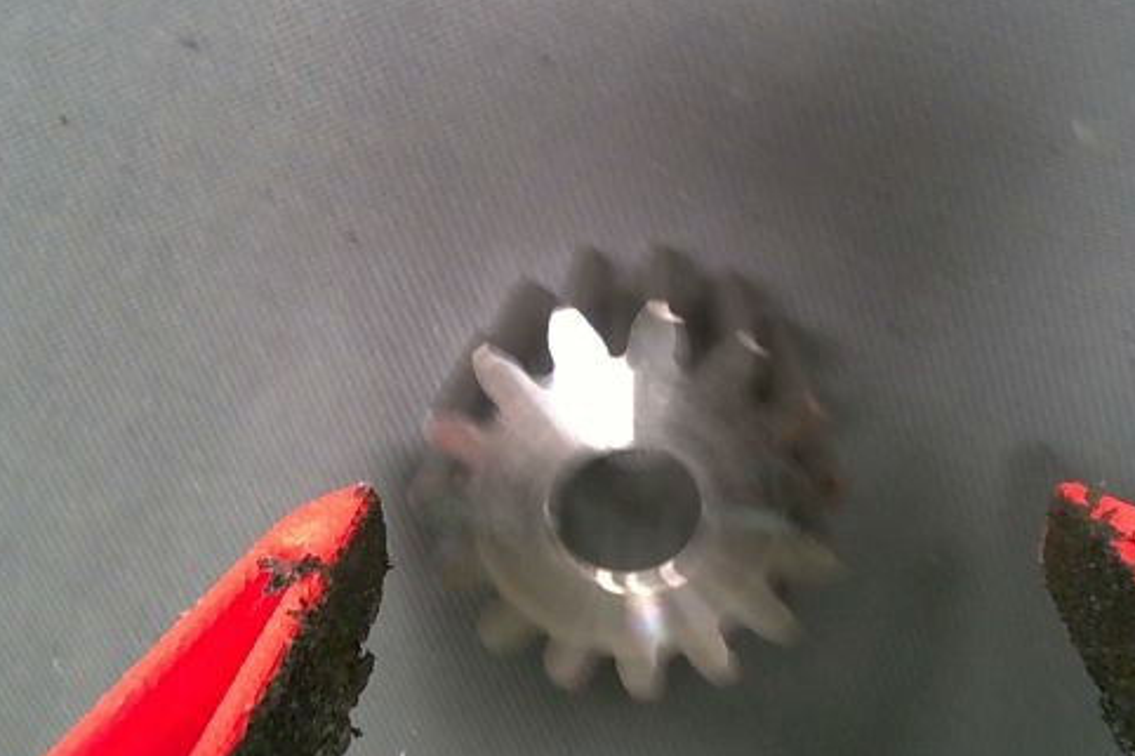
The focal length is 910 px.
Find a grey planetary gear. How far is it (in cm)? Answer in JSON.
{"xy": [627, 479], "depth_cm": 9.9}
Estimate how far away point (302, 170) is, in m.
0.101
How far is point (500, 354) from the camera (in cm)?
8.8
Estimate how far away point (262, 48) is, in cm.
9.8
